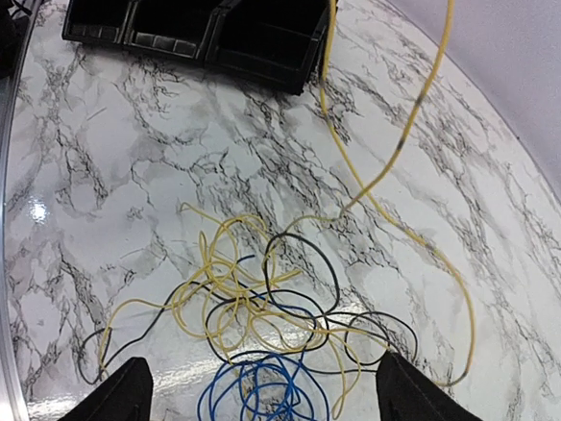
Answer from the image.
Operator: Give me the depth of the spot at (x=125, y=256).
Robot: 26.6 centimeters
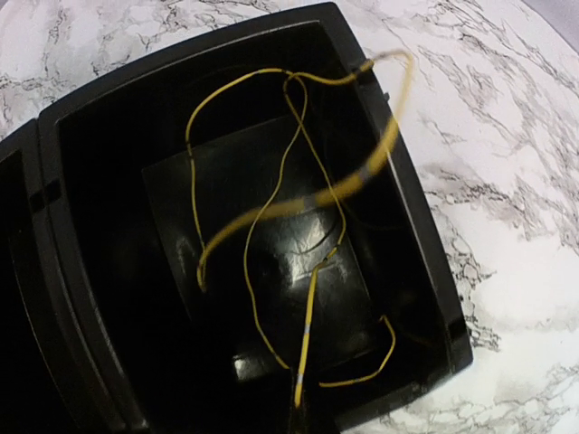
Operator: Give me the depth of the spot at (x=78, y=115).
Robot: 8.6 centimeters
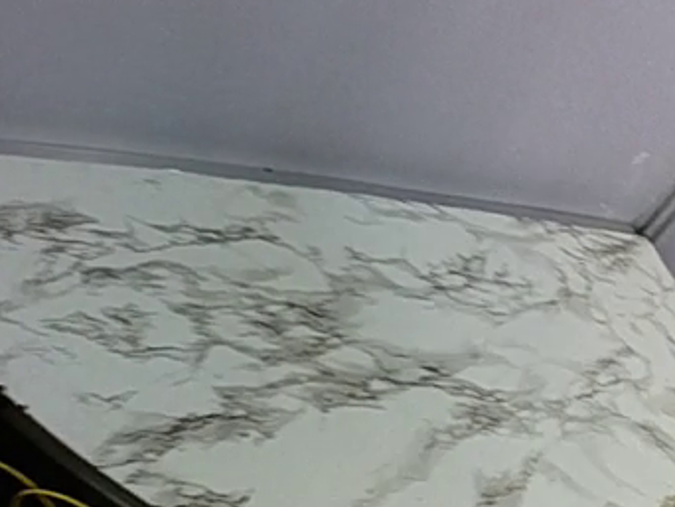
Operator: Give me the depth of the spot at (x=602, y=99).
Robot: 65.0 centimeters
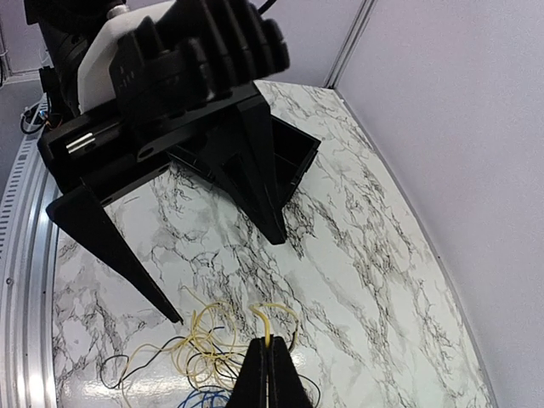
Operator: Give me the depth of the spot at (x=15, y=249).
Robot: 33.2 centimeters
